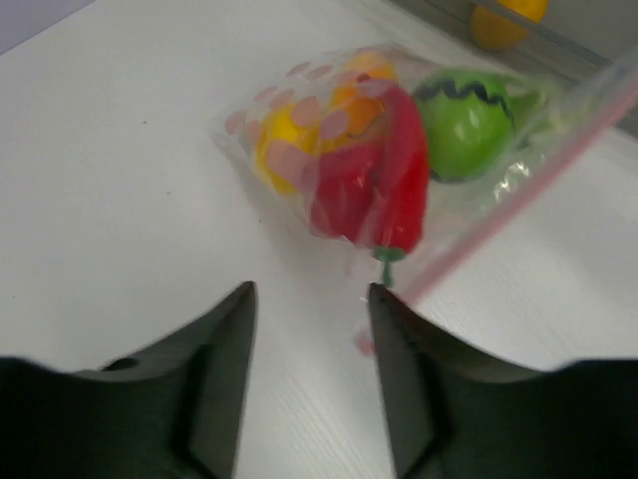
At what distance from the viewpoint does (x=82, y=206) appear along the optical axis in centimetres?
42.3

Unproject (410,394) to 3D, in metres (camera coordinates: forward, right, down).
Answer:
(0.088, 0.020, 0.034)

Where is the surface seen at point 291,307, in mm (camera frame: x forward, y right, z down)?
(386, -29, 64)

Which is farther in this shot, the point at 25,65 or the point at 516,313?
the point at 25,65

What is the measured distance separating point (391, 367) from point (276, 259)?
0.295 meters

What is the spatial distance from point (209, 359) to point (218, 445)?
0.024m

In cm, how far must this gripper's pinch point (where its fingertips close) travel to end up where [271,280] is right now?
24.8

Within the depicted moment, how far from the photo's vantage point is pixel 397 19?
0.448 meters

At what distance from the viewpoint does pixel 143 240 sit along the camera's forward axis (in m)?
0.410

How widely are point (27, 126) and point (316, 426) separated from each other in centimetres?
46.6

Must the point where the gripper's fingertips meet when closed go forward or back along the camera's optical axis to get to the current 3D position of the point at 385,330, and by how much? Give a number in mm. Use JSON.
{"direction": "back", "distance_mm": 30}

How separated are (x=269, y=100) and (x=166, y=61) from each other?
0.453 ft

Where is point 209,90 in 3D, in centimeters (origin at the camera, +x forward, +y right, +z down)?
(44.4, -12.7, -17.5)

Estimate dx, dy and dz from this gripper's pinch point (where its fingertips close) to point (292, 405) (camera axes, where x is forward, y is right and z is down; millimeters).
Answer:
(217, -25, 134)

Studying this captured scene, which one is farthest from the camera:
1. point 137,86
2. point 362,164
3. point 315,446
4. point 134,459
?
point 137,86

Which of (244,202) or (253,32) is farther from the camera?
(253,32)

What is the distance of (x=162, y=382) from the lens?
61 mm

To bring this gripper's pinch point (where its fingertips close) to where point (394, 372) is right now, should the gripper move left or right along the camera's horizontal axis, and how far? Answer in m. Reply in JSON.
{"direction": "right", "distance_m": 0.022}

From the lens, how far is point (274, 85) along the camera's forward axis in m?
0.439

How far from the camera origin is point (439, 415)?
0.220 ft

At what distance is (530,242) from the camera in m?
0.384

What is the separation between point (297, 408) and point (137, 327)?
18.0 centimetres

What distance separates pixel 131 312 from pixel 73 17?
38.0 cm

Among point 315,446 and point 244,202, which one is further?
point 244,202

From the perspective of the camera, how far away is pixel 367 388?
36.5cm

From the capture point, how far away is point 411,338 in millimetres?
93

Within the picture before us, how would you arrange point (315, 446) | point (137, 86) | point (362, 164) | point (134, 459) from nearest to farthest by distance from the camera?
point (134, 459), point (362, 164), point (315, 446), point (137, 86)
